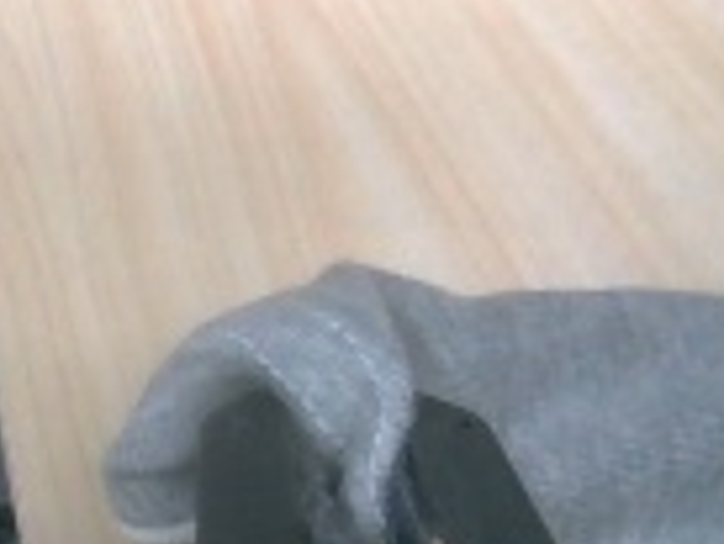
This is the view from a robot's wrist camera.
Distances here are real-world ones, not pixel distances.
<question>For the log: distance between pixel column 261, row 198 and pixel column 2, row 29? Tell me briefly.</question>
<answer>The distance is about 2.9 inches.</answer>
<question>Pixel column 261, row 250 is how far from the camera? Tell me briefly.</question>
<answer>It's roughly 7.3 inches from the lens.</answer>
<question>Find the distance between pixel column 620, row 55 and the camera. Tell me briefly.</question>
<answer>It's 8.5 inches away.</answer>
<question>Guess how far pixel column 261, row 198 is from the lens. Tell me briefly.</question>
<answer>Pixel column 261, row 198 sits about 7.6 inches away.</answer>
